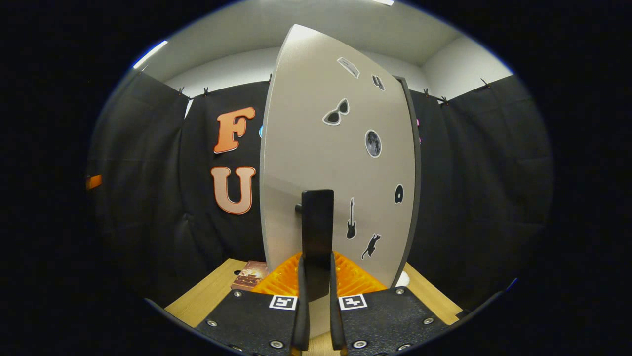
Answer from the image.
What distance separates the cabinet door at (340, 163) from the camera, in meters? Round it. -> 0.15 m
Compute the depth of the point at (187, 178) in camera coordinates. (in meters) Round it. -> 0.68 m
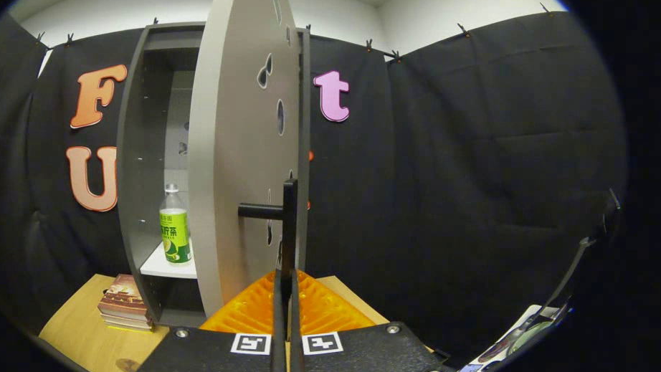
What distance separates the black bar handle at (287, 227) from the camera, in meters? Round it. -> 0.12 m
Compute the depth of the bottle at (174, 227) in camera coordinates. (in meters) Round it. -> 0.25 m
